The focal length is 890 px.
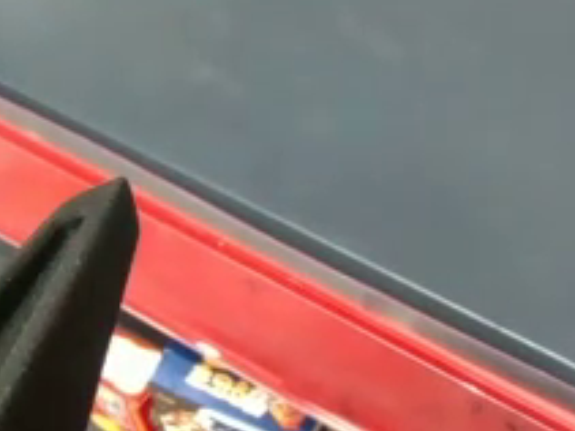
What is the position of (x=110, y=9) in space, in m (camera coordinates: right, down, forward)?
(-0.063, -0.075, 0.339)

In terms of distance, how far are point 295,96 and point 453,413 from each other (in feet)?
0.385

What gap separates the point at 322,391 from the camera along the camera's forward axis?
29.2 centimetres

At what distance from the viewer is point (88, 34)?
0.332 metres

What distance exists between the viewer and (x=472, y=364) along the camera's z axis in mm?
251

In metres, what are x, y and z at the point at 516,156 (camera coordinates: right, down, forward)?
(0.074, -0.019, 0.282)

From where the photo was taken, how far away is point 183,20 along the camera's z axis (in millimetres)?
332

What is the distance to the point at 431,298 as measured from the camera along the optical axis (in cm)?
25.3

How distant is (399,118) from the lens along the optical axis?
295 millimetres

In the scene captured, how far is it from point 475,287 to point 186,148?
0.104 metres

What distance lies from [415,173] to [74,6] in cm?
14.6

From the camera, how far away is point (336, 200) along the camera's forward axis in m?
0.276

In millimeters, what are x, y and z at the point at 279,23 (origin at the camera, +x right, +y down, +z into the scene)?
(-2, -69, 327)

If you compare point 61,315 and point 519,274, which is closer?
point 61,315

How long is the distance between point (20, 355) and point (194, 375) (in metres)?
0.485

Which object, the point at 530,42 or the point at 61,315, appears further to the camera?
the point at 530,42

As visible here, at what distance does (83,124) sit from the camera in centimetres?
30.6

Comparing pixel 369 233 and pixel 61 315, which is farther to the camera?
pixel 369 233

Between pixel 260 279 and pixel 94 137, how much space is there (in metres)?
0.073

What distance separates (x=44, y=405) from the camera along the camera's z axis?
0.093 m

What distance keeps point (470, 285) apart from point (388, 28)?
0.112m
